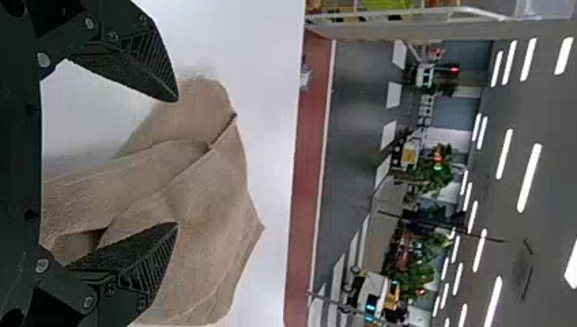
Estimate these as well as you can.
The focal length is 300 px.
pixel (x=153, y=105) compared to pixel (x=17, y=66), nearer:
Pixel (x=17, y=66)
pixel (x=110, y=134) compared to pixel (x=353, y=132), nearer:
Pixel (x=110, y=134)
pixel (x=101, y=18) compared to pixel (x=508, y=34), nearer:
Pixel (x=101, y=18)
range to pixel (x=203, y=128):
0.347 m
